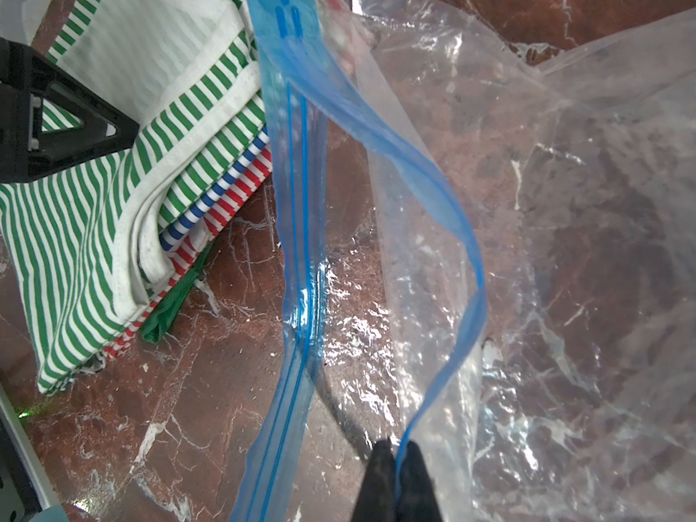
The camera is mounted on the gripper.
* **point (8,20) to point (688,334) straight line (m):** 0.702
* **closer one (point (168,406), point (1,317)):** point (168,406)
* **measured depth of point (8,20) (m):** 0.477
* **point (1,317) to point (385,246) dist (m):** 0.427
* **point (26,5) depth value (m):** 0.462
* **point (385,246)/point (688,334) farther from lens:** point (385,246)
